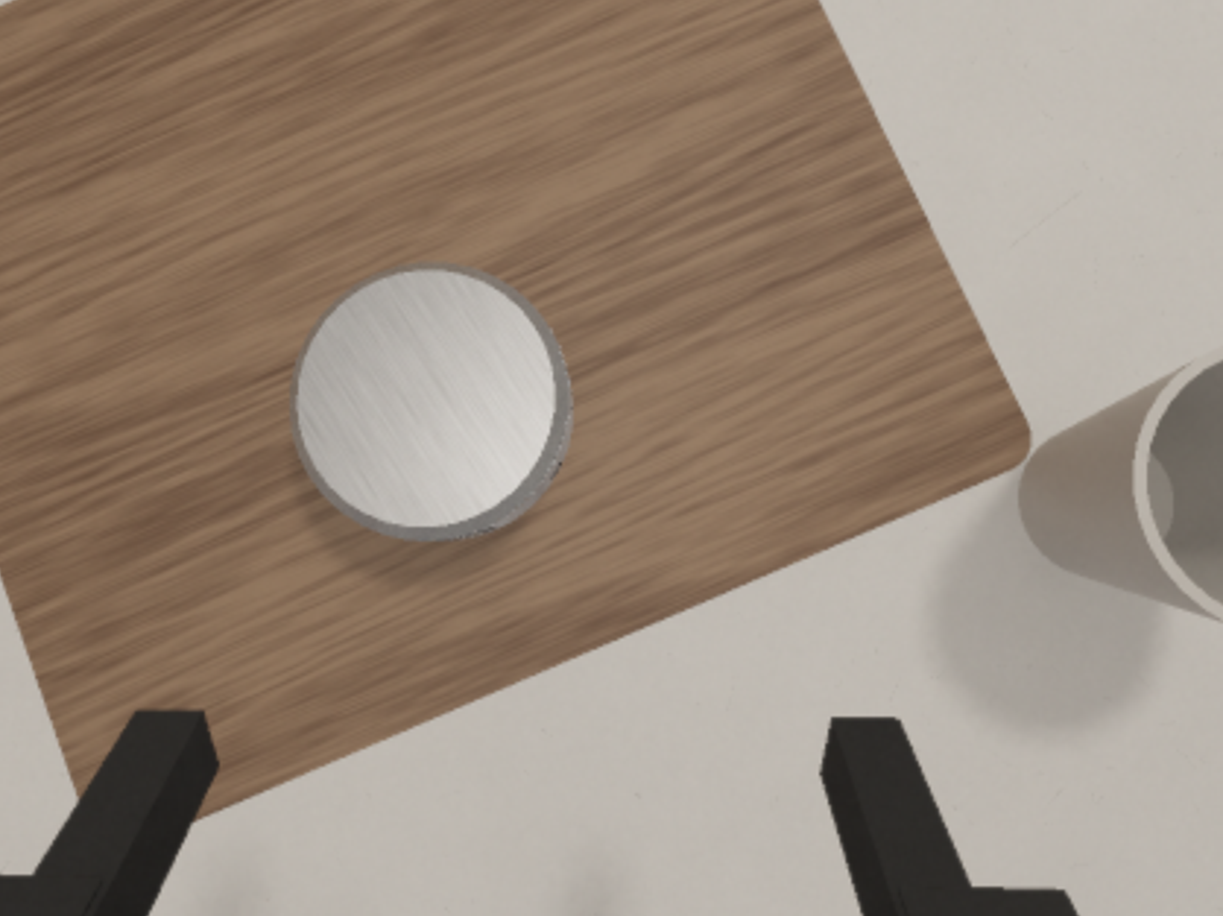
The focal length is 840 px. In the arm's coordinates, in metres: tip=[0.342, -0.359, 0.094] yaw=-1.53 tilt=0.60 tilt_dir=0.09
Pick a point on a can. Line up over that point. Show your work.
Can: at (431, 402)
Where the gripper would land if it went straight down: (567, 636)
Gap right in the image ~ -0.039 m
Gap up in the image ~ 0.072 m
Image right, in the arm's axes = (cos(yaw), sin(yaw)) = (cos(-1.53), sin(-1.53)) = (0.041, -0.999)
Image up, in the arm's axes = (-sin(yaw), cos(yaw)) = (0.999, 0.041)
Move = gap right * image right + gap up * image up = -0.039 * (0.041, -0.999) + 0.072 * (0.999, 0.041) = (0.070, 0.042) m
Target = tip + move = (0.342, -0.359) + (0.070, 0.042) = (0.412, -0.317) m
Length of the move = sqrt(0.070**2 + 0.042**2) = 0.082 m
Lined up to begin with (within 0.02 m)? 0.082 >= 0.02, so no
